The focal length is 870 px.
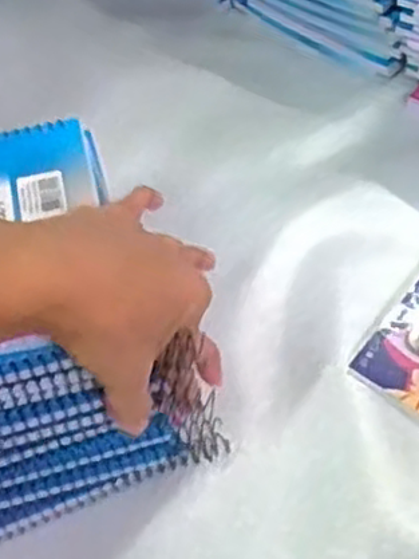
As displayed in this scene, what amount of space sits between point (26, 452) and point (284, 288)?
0.643 feet

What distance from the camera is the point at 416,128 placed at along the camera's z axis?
0.636 m

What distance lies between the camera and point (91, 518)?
0.444 meters

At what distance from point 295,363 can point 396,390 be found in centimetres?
5.9

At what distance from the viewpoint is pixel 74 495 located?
17.36 inches

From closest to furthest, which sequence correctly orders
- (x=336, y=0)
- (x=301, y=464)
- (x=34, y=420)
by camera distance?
(x=34, y=420)
(x=301, y=464)
(x=336, y=0)

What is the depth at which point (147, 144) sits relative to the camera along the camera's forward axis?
2.101ft

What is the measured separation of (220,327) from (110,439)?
0.383 ft

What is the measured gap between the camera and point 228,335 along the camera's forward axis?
518mm

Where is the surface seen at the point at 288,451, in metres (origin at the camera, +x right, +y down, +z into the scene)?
(0.042, 0.091, 0.467)

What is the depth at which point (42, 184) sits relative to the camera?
17.72 inches

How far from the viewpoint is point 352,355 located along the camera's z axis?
0.501 metres

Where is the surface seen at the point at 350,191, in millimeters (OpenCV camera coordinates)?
(97, -61, 597)

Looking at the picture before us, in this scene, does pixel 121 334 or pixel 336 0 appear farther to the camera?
pixel 336 0

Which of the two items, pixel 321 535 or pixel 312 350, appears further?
pixel 312 350

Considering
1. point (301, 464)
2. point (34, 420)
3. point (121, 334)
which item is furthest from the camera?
point (301, 464)

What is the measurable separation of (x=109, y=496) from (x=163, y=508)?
0.096 ft

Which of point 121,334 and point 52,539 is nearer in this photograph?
point 121,334

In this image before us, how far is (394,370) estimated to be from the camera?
49.1 centimetres

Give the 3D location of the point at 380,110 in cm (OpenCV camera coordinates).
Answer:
(12.9, -12.7, 65.2)

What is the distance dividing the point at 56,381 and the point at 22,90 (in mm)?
365

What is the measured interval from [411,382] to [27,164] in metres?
0.242

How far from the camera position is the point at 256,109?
665 mm
